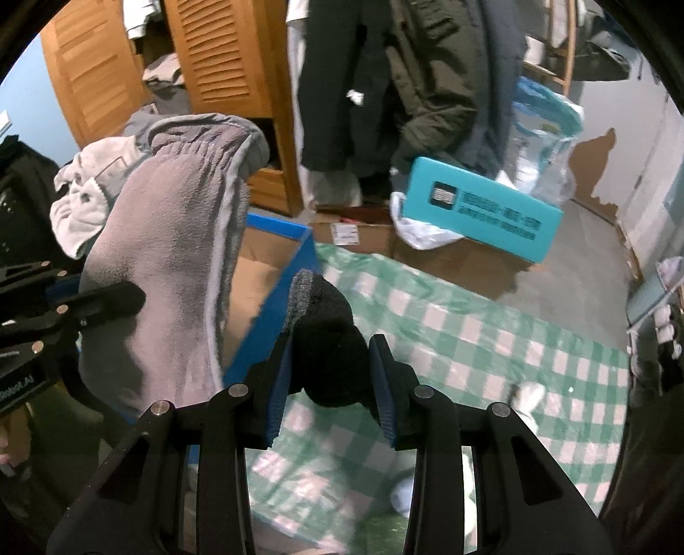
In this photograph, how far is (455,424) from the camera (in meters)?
0.06

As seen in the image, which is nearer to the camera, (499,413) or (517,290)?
(499,413)

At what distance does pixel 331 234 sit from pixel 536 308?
764 millimetres

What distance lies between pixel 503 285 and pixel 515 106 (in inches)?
17.76

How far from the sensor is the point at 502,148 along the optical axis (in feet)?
1.24

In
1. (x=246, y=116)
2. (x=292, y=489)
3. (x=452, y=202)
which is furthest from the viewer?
(x=246, y=116)

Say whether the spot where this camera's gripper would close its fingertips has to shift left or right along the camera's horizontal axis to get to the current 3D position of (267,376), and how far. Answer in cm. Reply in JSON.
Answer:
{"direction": "left", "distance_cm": 2.3}

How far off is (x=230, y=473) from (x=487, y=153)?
0.58 metres

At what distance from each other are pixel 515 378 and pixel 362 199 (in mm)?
748

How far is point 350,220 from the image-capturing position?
2.721ft

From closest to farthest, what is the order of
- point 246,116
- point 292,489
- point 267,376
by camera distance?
point 267,376 < point 292,489 < point 246,116

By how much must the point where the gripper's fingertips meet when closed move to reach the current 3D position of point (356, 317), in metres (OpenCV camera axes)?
(0.033, 0.019, 0.219)

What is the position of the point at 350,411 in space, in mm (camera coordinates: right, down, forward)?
(23, 163, 288)

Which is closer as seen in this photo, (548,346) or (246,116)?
(548,346)

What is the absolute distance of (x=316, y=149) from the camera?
1.879 feet

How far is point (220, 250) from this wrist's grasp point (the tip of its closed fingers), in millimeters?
86

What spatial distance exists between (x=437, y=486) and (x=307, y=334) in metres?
0.09

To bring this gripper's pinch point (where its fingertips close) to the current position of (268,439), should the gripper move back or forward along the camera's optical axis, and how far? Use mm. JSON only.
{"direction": "back", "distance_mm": 63}

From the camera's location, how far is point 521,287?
771 mm

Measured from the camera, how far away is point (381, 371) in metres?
0.09

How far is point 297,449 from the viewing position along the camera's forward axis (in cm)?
25.6

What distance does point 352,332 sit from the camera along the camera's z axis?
0.12 meters

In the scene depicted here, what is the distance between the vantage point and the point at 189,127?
0.13m

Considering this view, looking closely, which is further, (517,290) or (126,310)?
(517,290)

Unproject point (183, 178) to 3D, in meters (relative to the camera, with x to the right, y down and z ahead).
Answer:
(-0.085, -0.056, 0.127)

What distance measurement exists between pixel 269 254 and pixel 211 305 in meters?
0.26

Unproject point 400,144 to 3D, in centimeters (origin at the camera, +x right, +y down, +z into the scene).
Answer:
(14.1, -26.7, 47.6)
